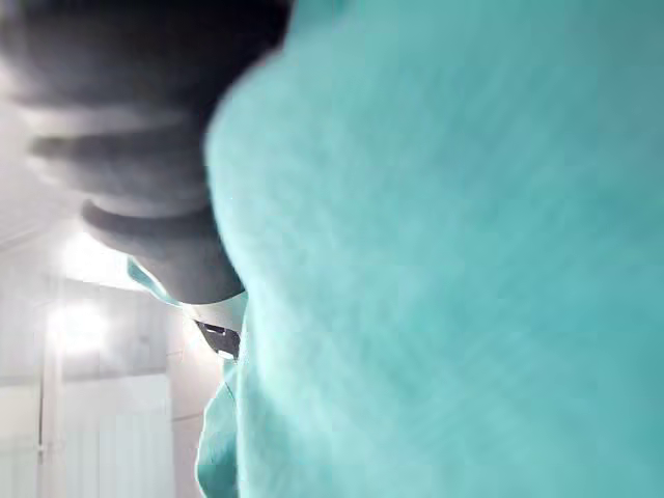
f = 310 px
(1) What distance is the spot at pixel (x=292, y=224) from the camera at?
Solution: Around 7.1 centimetres.
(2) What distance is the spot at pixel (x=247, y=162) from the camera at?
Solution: Around 7.1 centimetres.
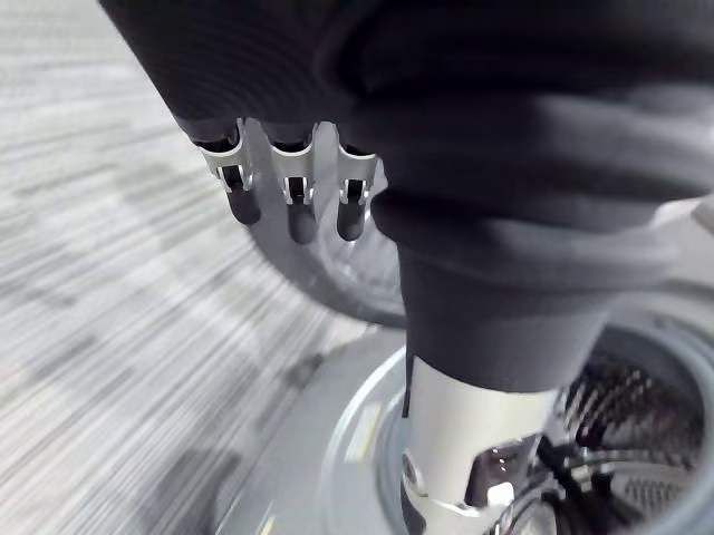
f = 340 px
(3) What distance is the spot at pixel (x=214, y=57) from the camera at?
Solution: Around 6.1 centimetres.
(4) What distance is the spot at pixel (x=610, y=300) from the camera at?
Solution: Around 6.3 centimetres.
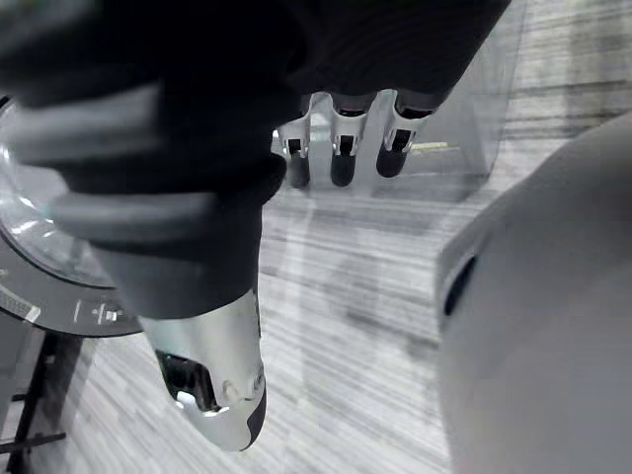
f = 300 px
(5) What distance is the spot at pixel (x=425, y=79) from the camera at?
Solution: Around 7.3 centimetres.
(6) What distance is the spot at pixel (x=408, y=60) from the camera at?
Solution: Around 6.5 centimetres.
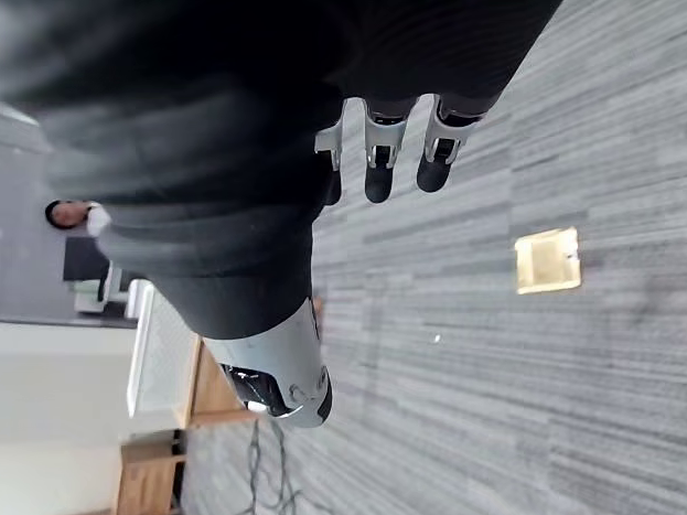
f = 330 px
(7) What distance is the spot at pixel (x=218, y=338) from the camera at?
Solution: Around 8.4 centimetres.
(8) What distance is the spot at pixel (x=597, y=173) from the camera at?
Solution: Around 59.8 centimetres.
